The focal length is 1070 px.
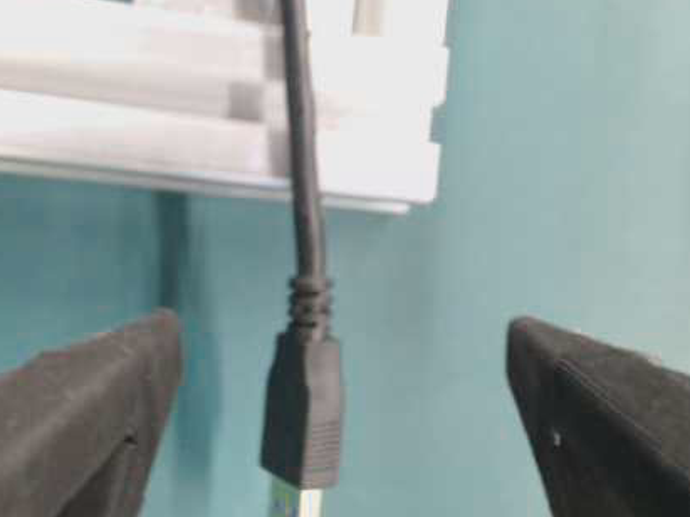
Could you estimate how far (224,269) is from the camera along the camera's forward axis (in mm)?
224

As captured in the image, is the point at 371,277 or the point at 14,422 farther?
the point at 371,277

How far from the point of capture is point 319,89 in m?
0.20

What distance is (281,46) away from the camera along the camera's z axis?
0.661 feet

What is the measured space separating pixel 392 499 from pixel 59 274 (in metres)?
0.09

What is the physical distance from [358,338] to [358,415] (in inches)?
0.66

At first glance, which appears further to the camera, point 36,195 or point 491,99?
point 491,99

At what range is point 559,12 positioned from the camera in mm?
243

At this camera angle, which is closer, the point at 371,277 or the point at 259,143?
the point at 259,143

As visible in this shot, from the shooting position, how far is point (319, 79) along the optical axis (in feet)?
0.67

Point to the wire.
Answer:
[301, 407]

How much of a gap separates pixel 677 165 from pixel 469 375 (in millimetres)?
69

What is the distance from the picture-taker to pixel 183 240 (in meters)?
0.22

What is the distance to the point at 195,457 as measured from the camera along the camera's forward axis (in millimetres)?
221

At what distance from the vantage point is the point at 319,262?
0.20 meters

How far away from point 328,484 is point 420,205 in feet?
0.22

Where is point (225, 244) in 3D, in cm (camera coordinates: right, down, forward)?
(-2.5, -0.3, 22.5)

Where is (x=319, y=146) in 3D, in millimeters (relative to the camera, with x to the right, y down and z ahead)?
(-5, -21, 203)
